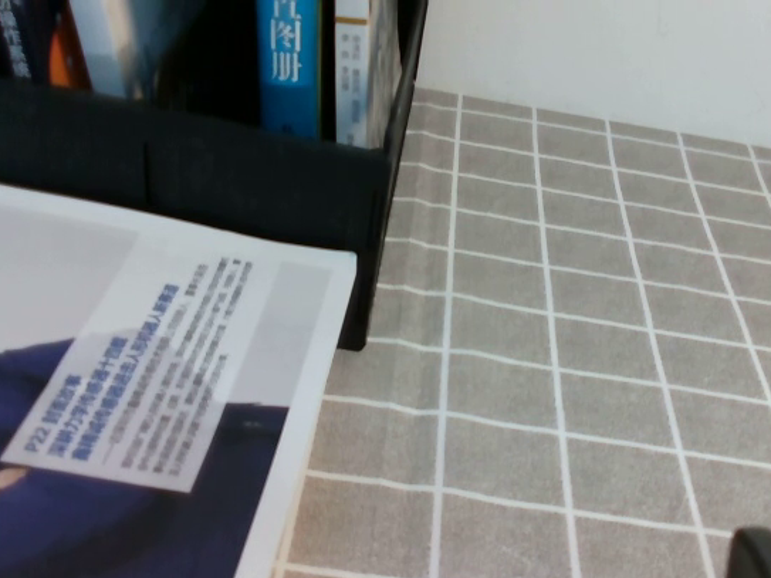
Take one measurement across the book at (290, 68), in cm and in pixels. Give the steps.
Physical size ≈ 2.3 cm
Edges: (260, 68), (320, 68)
Apparent size = 320 - 260 = 60 px
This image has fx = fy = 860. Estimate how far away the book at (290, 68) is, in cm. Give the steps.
Distance from the camera = focal length × physical size / apparent size = 860 × 2.3 / 60 = 33.0 cm
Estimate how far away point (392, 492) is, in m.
0.313
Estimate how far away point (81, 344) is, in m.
0.273
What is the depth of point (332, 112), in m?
0.358
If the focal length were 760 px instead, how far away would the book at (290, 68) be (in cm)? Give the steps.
Distance from the camera = focal length × physical size / apparent size = 760 × 2.3 / 60 = 29.1 cm
